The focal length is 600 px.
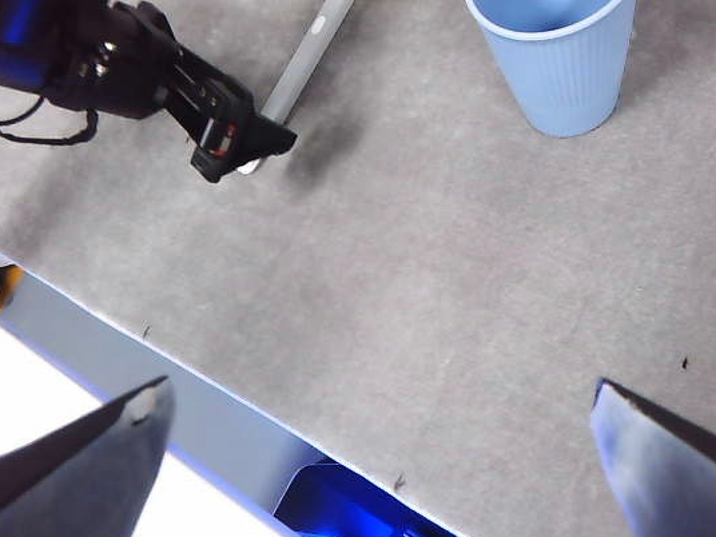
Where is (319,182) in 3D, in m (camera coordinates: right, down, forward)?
(-0.027, -0.061, 0.427)

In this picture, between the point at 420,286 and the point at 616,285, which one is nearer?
the point at 616,285

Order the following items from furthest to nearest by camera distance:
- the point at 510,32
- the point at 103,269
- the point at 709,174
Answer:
the point at 103,269, the point at 709,174, the point at 510,32

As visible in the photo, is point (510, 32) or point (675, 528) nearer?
point (675, 528)

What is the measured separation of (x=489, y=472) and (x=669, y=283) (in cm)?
13.8

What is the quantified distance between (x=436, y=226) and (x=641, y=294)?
126mm

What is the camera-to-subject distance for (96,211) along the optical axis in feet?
1.667

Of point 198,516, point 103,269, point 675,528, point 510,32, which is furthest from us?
point 103,269

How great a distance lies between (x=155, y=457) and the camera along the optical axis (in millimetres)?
119

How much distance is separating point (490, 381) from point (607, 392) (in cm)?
21.2

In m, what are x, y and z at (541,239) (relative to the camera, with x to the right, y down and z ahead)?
(0.107, -0.017, 0.347)

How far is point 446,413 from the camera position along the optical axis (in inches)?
13.20

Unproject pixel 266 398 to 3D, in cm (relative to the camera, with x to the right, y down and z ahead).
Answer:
(-5.8, 8.3, 38.5)

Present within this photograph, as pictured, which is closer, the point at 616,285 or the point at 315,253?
the point at 616,285

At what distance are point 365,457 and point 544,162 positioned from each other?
20.6 cm

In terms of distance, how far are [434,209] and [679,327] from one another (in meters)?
0.157

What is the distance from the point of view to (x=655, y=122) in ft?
1.128

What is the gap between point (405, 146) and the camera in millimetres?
409

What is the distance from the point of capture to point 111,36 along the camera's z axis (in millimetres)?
332

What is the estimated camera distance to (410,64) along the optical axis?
43.1 centimetres

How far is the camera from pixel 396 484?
1.095 ft

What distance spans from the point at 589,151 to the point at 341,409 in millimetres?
214

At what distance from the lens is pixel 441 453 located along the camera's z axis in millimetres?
329
